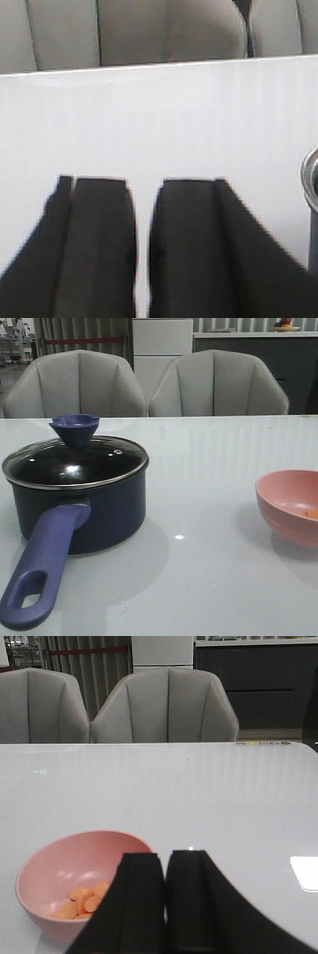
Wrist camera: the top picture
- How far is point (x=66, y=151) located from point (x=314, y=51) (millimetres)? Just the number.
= 716
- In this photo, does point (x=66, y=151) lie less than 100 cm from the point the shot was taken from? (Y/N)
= Y.
